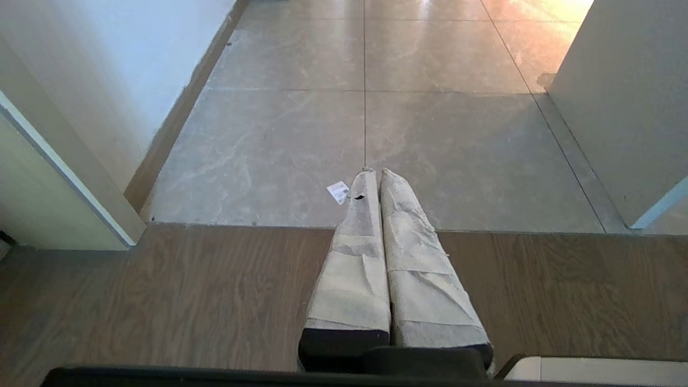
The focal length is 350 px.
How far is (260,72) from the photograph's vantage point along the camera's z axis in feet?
4.626

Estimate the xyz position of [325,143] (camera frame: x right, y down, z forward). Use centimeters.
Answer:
(-5.3, -18.1, 113.2)

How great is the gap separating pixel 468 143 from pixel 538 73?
567mm

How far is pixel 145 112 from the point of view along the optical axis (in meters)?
0.987

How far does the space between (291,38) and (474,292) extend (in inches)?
53.39

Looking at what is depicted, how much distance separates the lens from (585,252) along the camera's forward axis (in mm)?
861

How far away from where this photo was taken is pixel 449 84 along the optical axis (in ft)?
4.406

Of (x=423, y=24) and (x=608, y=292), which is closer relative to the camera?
(x=608, y=292)

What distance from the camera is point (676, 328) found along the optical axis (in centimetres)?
74.2

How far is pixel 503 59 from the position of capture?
1455 millimetres

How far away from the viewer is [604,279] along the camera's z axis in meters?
0.815

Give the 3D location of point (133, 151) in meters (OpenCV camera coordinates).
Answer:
(-0.562, -0.127, 0.934)

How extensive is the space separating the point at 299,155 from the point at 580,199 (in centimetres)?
82.4

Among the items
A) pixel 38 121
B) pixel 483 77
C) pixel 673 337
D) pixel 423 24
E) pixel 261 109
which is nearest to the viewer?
pixel 38 121

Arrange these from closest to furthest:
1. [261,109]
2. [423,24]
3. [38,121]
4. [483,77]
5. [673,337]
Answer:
[38,121] < [673,337] < [261,109] < [483,77] < [423,24]

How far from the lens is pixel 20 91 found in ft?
1.878

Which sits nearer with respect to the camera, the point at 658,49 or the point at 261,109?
the point at 658,49

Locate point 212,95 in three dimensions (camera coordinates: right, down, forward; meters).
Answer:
(-0.486, -0.390, 1.306)

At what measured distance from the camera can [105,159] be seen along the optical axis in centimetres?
83.1

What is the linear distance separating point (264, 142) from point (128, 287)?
56.5 cm

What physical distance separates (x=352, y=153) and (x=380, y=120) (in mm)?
192

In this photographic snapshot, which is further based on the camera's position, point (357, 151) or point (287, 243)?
point (357, 151)

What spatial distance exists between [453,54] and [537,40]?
419 mm
